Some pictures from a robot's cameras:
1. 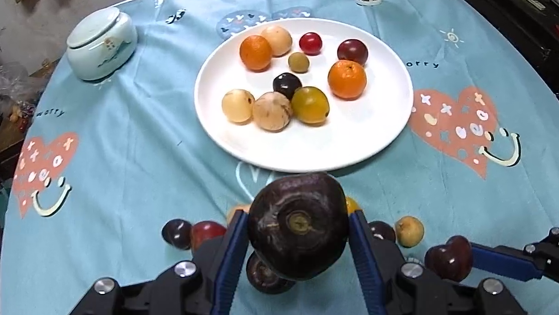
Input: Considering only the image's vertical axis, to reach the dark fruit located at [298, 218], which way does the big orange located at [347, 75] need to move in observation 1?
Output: Down.
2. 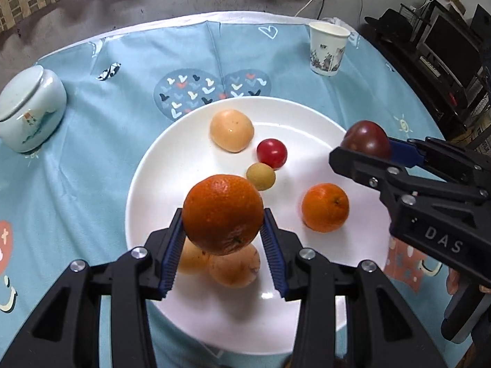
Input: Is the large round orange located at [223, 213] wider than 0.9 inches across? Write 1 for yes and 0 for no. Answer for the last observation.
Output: 1
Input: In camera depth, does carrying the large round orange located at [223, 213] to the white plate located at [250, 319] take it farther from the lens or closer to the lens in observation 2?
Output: Farther.
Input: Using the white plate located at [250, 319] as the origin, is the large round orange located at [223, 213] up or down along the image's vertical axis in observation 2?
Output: Up.
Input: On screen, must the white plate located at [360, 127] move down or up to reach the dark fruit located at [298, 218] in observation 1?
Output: Down.
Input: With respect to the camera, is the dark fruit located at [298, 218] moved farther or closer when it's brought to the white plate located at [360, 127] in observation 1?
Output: Farther.
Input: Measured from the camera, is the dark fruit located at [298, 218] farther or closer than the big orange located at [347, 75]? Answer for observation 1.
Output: Closer.
